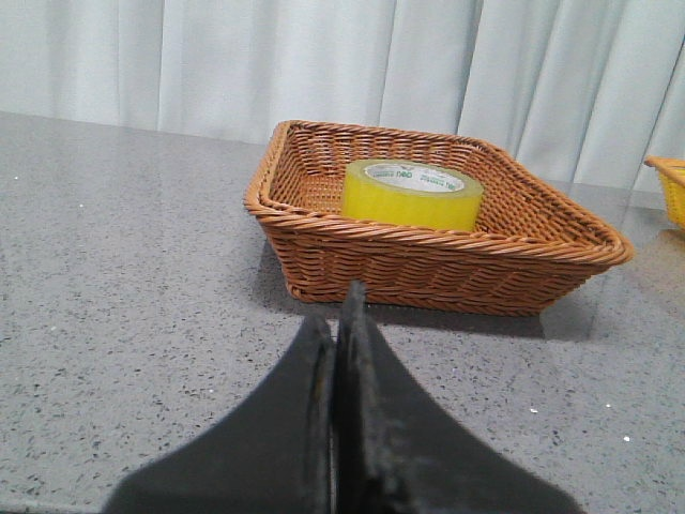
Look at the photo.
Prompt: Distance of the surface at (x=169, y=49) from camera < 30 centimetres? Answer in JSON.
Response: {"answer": false}

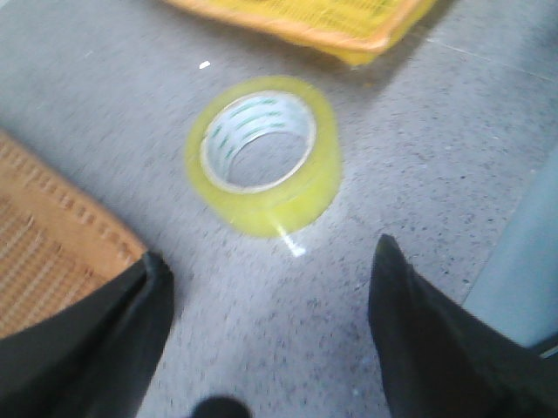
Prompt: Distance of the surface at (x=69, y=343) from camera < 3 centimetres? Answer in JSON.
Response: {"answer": false}

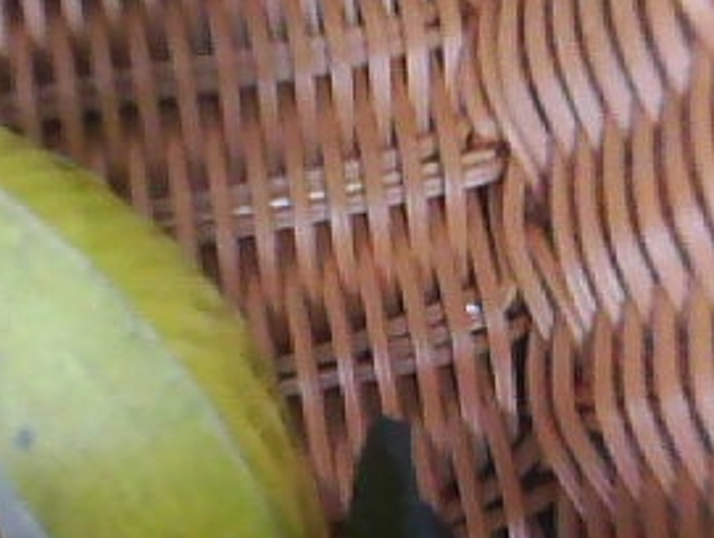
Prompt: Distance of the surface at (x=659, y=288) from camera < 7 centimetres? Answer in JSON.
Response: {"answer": false}

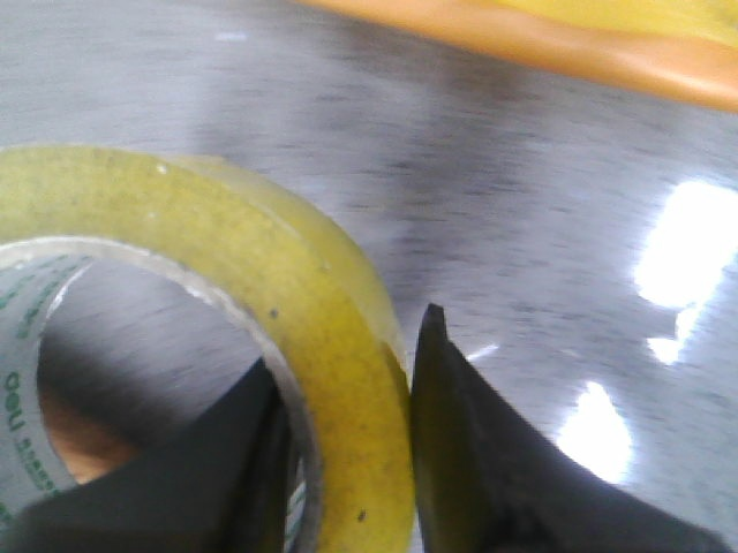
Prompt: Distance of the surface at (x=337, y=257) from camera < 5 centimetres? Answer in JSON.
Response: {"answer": false}

